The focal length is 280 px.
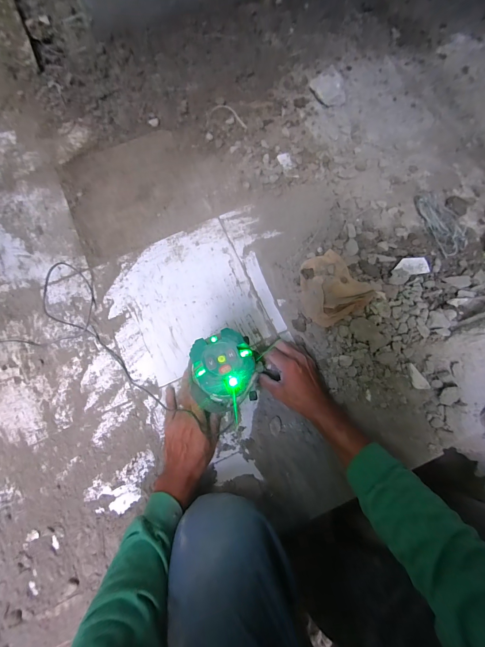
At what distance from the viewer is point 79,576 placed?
1.484 ft

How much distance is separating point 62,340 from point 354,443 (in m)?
0.58

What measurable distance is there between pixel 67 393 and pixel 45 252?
0.33m

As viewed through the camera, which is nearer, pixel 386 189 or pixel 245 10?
pixel 386 189

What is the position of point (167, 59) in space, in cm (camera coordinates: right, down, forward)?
(-22.2, -76.9, 83.1)

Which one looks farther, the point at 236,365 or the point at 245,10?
the point at 245,10

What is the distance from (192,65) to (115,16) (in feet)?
0.83

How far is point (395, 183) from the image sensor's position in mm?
668

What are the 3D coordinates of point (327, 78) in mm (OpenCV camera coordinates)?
(220, -637, 749)

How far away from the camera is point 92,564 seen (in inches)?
17.94

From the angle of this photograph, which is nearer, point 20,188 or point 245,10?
point 20,188

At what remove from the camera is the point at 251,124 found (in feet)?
2.42

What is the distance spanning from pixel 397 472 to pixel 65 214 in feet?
2.75

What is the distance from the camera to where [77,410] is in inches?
20.62

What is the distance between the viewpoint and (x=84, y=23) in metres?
0.85

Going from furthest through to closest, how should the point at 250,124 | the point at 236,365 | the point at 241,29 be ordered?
the point at 241,29 > the point at 250,124 > the point at 236,365

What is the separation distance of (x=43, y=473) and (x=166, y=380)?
27.8cm

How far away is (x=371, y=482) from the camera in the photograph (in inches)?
15.22

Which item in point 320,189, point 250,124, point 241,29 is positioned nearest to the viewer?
point 320,189

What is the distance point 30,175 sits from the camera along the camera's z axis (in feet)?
2.30

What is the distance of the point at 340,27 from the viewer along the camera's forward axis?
2.884 feet

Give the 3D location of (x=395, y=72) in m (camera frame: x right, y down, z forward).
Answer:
(0.428, -0.699, 0.807)

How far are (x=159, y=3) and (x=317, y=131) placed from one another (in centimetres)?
64.1
